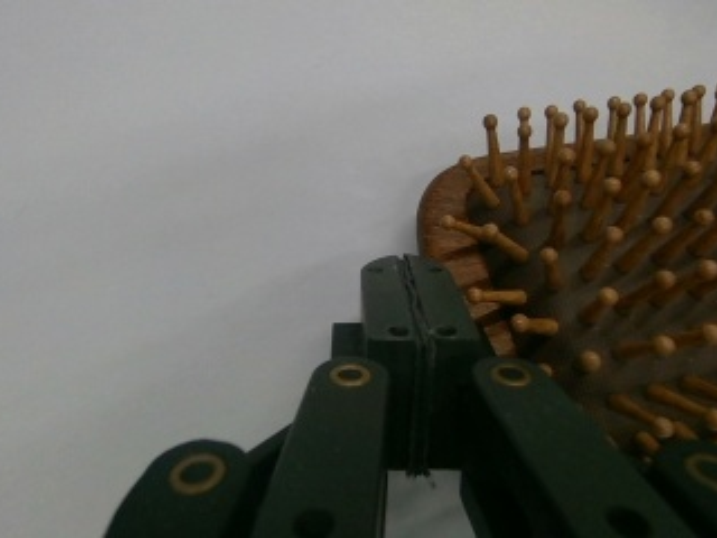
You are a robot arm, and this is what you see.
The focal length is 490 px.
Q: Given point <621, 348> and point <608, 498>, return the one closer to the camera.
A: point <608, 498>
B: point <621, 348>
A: A
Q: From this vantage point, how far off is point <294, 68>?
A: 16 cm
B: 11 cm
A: A
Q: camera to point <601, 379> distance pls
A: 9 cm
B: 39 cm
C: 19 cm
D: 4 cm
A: A
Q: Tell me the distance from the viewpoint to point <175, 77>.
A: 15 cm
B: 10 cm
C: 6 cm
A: A
